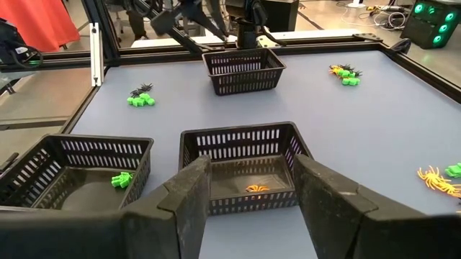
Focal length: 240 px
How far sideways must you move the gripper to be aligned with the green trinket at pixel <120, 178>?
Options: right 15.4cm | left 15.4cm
left 15.4cm
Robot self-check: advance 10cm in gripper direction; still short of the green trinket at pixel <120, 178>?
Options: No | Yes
Yes
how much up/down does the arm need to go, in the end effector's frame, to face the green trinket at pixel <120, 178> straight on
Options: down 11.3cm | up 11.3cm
down 11.3cm
